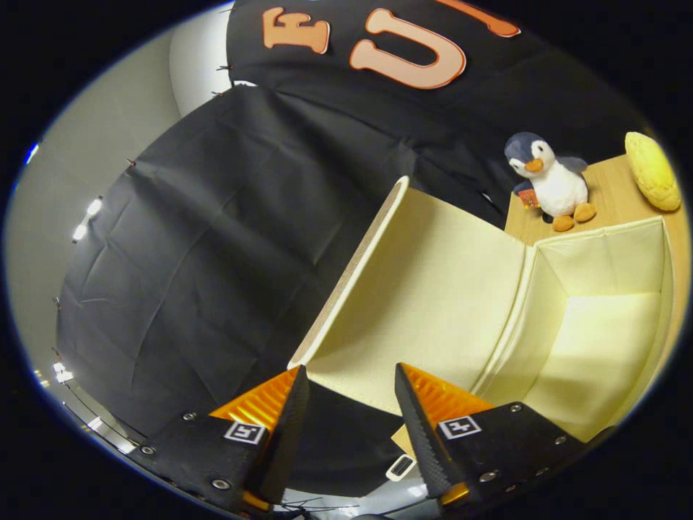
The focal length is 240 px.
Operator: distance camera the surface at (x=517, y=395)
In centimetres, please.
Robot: 19.3 cm.
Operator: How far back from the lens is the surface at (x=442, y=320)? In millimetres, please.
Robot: 195 mm.
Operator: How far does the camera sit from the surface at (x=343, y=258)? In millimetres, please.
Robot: 769 mm.
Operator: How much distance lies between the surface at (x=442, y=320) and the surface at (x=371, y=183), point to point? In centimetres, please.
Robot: 77.2 cm.
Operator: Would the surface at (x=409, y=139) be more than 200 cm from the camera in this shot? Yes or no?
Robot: No.
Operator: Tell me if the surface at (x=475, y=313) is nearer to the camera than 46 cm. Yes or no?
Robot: Yes.
